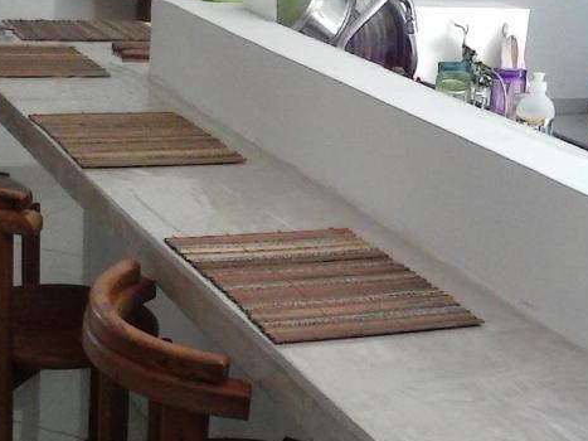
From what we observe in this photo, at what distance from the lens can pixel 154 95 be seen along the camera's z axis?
2.94 meters

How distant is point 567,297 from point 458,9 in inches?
69.8

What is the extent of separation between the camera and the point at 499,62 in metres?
3.31

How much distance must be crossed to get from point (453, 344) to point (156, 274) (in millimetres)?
512

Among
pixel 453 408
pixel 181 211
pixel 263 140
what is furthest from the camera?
pixel 263 140

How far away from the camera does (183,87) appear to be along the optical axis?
293 cm

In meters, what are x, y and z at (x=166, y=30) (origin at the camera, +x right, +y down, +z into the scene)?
(-0.31, -0.46, 3.00)

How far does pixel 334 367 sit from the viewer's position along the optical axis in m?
1.43

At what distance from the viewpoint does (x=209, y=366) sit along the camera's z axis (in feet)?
4.63

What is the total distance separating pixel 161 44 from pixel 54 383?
0.93 meters

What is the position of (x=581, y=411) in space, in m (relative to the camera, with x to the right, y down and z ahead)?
(0.32, 0.21, 1.34)

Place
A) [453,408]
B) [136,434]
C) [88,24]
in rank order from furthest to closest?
1. [88,24]
2. [136,434]
3. [453,408]

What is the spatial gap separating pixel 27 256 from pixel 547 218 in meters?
1.67

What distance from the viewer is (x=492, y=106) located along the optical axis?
8.76ft

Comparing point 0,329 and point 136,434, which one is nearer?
point 0,329

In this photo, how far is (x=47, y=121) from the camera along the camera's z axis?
256 cm

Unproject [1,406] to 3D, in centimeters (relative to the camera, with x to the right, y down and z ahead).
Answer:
(-53, 34, 224)

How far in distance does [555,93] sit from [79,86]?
4.38 m

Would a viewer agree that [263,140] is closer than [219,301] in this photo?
No

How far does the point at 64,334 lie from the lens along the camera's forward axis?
2.35 meters

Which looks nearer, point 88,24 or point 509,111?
point 509,111

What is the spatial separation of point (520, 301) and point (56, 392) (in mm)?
1798

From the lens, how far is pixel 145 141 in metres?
2.44
